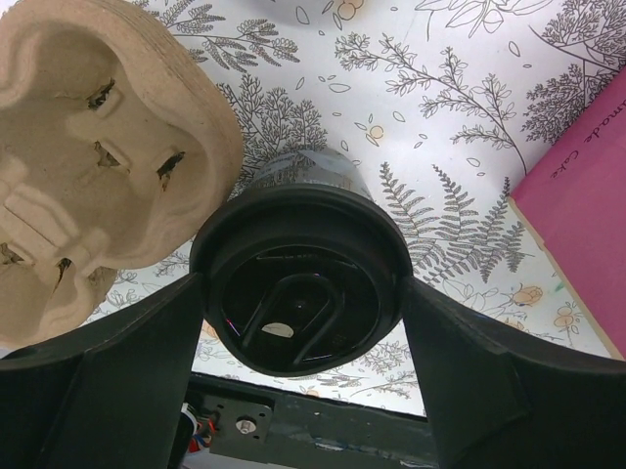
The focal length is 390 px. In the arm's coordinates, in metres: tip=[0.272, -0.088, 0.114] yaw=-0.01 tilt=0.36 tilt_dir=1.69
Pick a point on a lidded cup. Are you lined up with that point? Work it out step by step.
Lidded cup: pixel (293, 245)
Spot straight below the gripper: (301, 284)
Error right in the image ≈ -0.001 m
Error up in the image ≈ 0.023 m
Image right, in the arm's axes = (cos(yaw), sin(yaw)) = (cos(-0.01), sin(-0.01)) = (1.000, -0.010)
Image up, in the arm's axes = (-sin(yaw), cos(yaw)) = (0.010, 1.000)
Move = error right × image right + error up × image up = -0.001 × (1.000, -0.010) + 0.023 × (0.010, 1.000) = (-0.001, 0.023) m
New position = tip + move = (0.272, -0.088) + (-0.001, 0.023) = (0.271, -0.065) m
Length of the move = √((-0.001)² + 0.023²) = 0.023 m
Lined up (within 0.02 m)? 0.023 ≥ 0.02, so no
